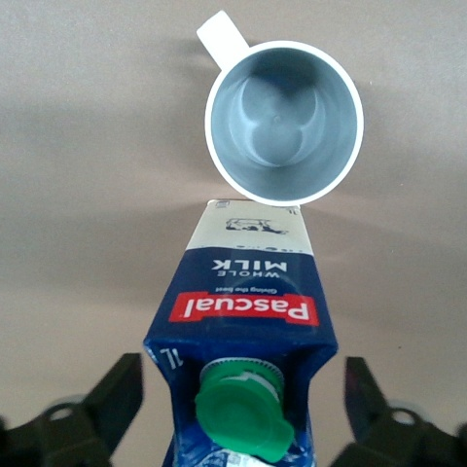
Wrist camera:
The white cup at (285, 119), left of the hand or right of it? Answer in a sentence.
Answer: Measured against the claw, the white cup at (285, 119) lies right.
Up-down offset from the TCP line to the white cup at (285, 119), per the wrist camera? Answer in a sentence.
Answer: Aligning the fingers with the white cup at (285, 119), as seen in the wrist camera, takes a vertical move of 14.0 centimeters up.
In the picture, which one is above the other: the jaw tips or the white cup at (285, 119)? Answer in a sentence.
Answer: The white cup at (285, 119) appears above the jaw tips in the picture.
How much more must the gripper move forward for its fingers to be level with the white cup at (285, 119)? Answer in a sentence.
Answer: In the pointing direction, the distance still to close between the jaws and the white cup at (285, 119) is 12.8 centimeters.
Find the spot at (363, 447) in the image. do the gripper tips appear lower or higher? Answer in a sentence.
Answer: The gripper tips are higher in the image.
